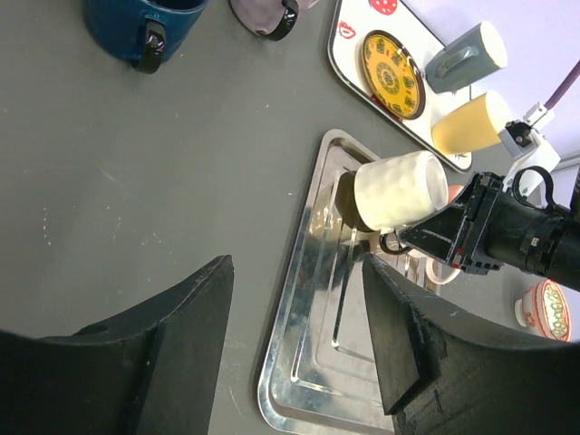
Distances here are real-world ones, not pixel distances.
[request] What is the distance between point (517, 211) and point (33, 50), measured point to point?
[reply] 43 cm.
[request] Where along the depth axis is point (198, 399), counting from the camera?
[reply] 10 cm.
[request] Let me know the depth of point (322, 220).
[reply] 42 cm.
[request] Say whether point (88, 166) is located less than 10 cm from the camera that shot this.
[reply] No.
